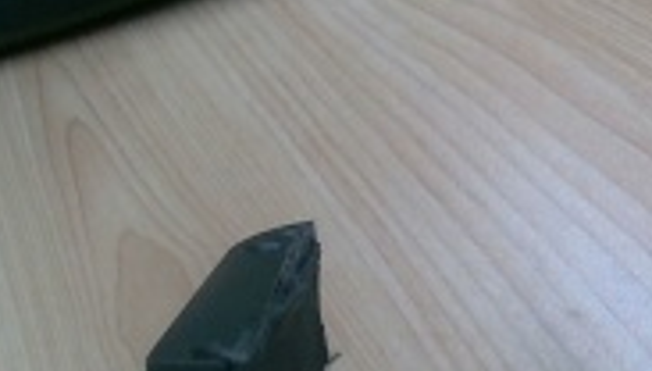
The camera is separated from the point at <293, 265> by 9 centimeters.
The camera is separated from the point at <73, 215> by 25 centimeters.
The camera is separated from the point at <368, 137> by 22 centimeters.
